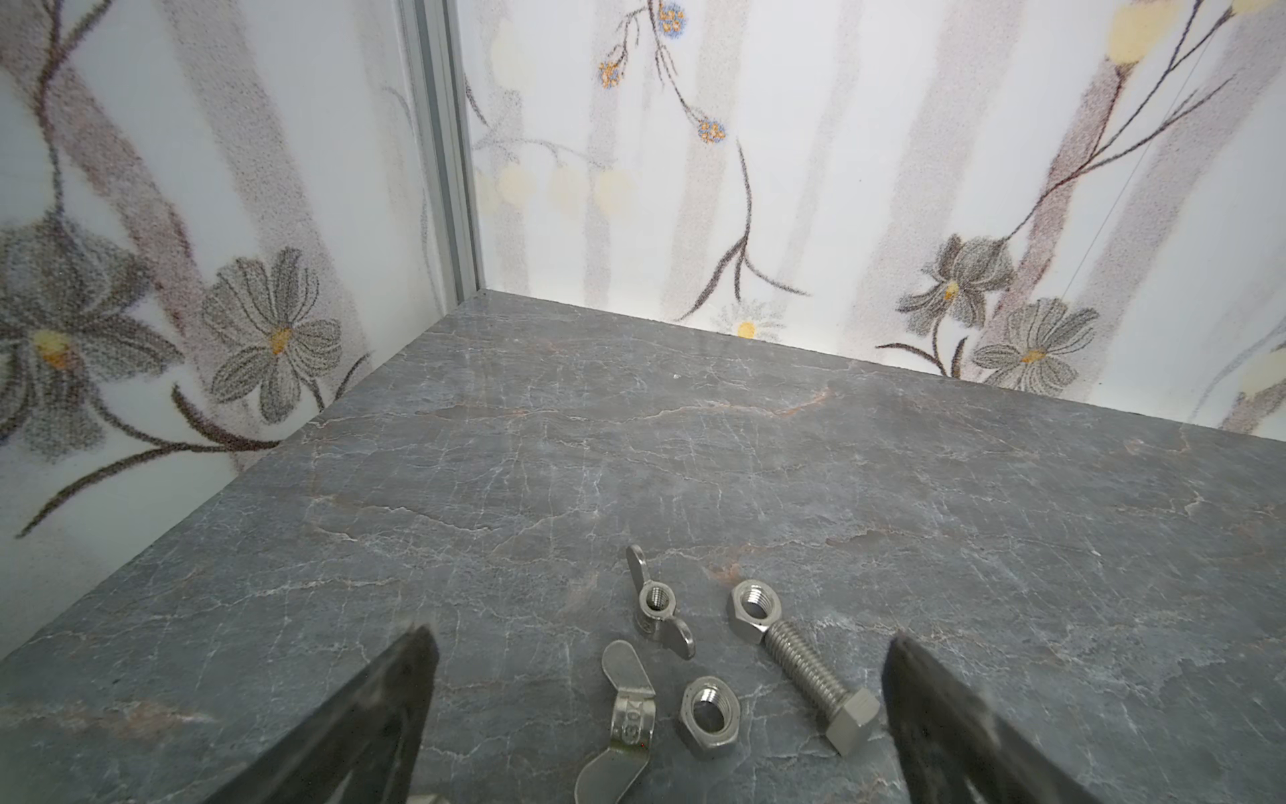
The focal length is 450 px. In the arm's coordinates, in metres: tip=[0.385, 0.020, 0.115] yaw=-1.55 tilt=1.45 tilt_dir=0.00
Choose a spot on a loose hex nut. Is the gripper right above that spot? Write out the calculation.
Loose hex nut: at (708, 717)
Going straight down, the gripper lands: below the image
Offset right in the image ≈ 0.034 m
Offset up in the image ≈ 0.033 m
Image right, in the arm's axes = (cos(yaw), sin(yaw)) = (cos(-1.55), sin(-1.55)) = (0.021, -1.000)
Image up, in the arm's axes = (-sin(yaw), cos(yaw)) = (1.000, 0.021)
Move = offset right · image right + offset up · image up = 0.034 · (0.021, -1.000) + 0.033 · (1.000, 0.021) = (0.034, -0.033) m
Target = tip + move = (0.385, 0.020) + (0.034, -0.033) = (0.419, -0.013) m
Distance to move = √(0.034² + (-0.033)²) = 0.047 m
Lined up (within 0.02 m)? 0.047 ≥ 0.02, so no
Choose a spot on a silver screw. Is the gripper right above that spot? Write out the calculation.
Silver screw: at (808, 672)
Going straight down, the gripper lands: below the image
Offset right in the image ≈ 0.078 m
Offset up in the image ≈ 0.049 m
Image right, in the arm's axes = (cos(yaw), sin(yaw)) = (cos(-1.55), sin(-1.55)) = (0.021, -1.000)
Image up, in the arm's axes = (-sin(yaw), cos(yaw)) = (1.000, 0.021)
Move = offset right · image right + offset up · image up = 0.078 · (0.021, -1.000) + 0.049 · (1.000, 0.021) = (0.051, -0.077) m
Target = tip + move = (0.385, 0.020) + (0.051, -0.077) = (0.436, -0.057) m
Distance to move = √(0.051² + (-0.077)²) = 0.092 m
Lined up (within 0.02 m)? 0.092 ≥ 0.02, so no
